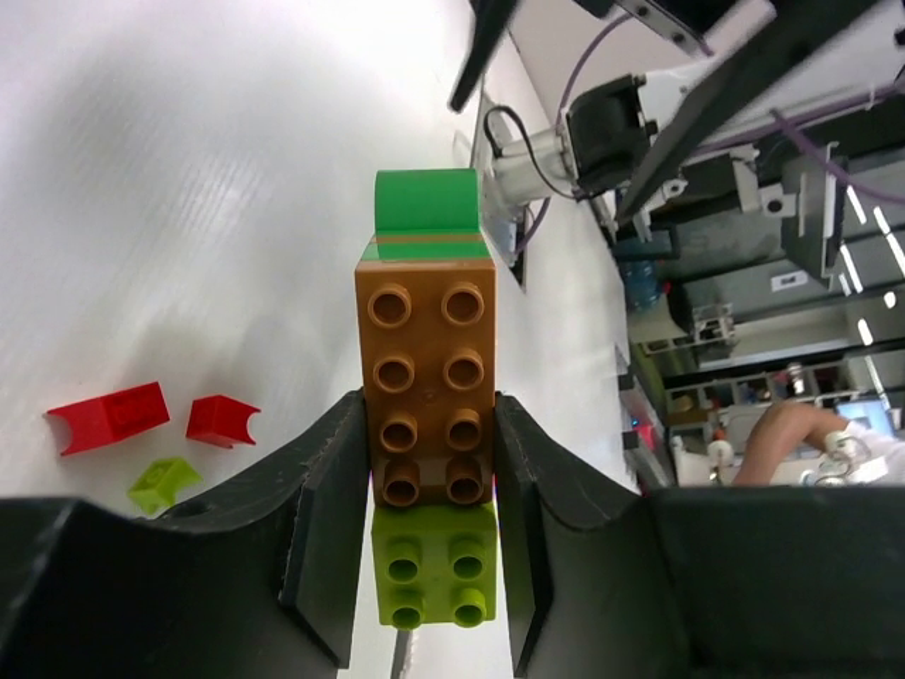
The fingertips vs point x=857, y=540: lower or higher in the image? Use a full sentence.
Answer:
The fingertips are higher in the image.
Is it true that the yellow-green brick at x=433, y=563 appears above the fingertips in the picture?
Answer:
No.
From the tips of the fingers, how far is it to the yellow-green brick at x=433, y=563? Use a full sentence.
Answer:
The gap from the gripper tips to the yellow-green brick at x=433, y=563 is around 1.5 inches.
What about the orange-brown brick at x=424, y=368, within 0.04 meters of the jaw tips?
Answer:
yes
